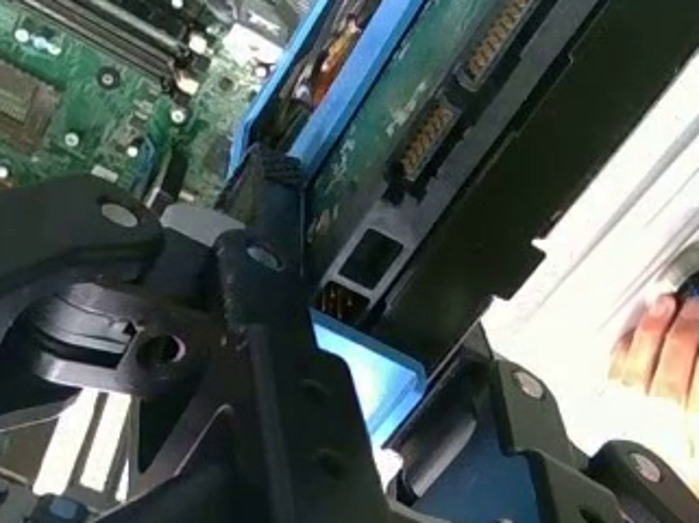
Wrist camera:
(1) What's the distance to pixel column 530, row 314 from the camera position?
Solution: About 21 inches.
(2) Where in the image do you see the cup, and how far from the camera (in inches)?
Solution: Cup not found.
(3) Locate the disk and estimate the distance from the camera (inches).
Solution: column 512, row 31, 4 inches
